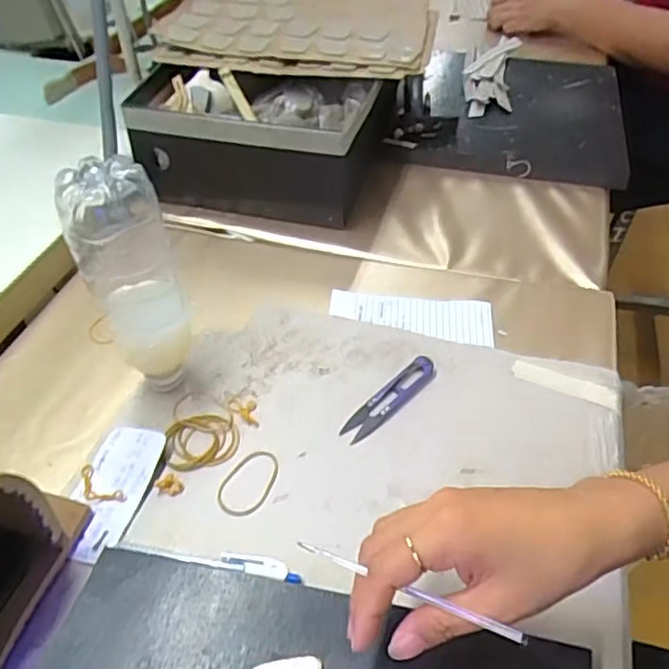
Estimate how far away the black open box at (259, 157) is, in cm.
71.2
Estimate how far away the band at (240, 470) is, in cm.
46.4
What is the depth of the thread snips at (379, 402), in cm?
51.0
